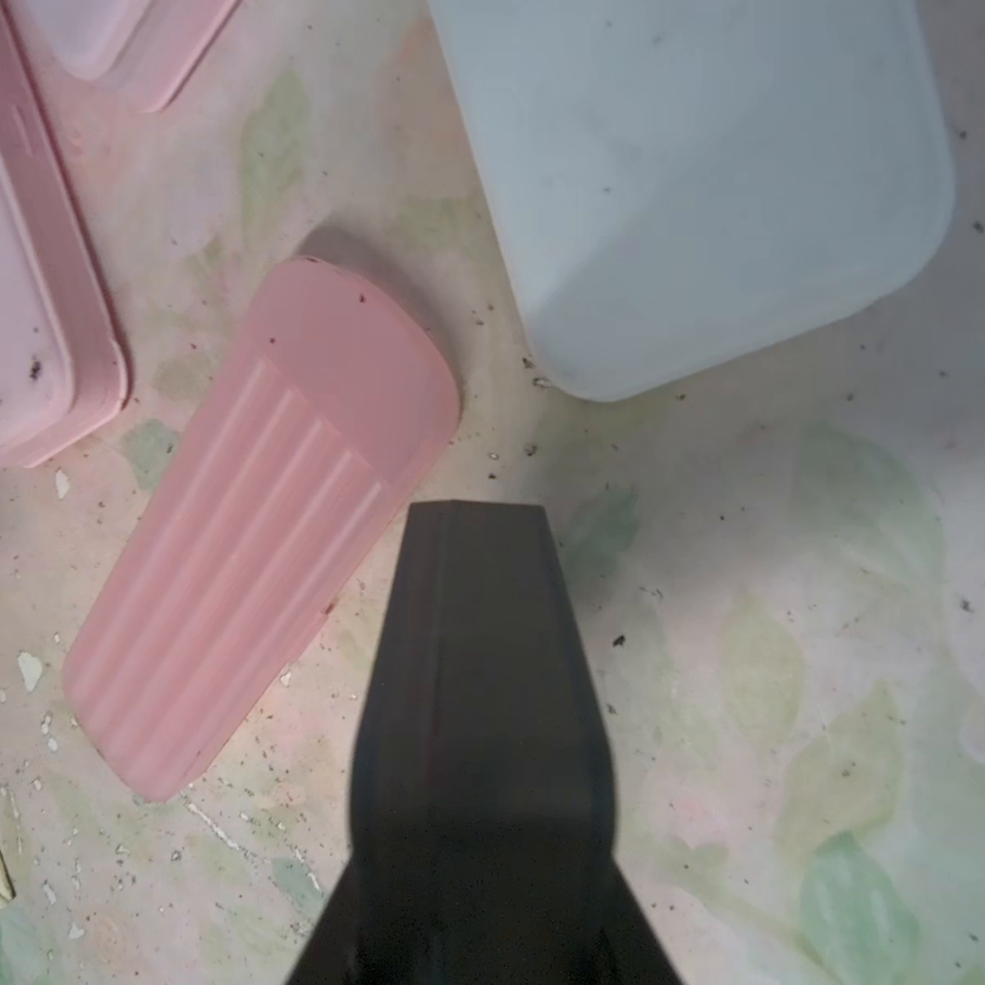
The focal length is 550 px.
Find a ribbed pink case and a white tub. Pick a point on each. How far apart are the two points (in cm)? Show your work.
Ribbed pink case: at (260, 554), depth ≈ 19.1 cm
White tub: at (694, 171), depth ≈ 11.8 cm
Gap in the image plane ≈ 14.5 cm
Depth gap = 19.1 − 11.8 = 7.3 cm
Total distance = √(gap in the image plane² + depth gap²) = √(14.5² + 7.3²) = 16.2 cm
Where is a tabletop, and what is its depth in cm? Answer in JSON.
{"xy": [863, 597], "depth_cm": 14.4}
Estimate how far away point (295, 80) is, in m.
0.18
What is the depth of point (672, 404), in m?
0.15
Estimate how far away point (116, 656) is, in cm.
22.5
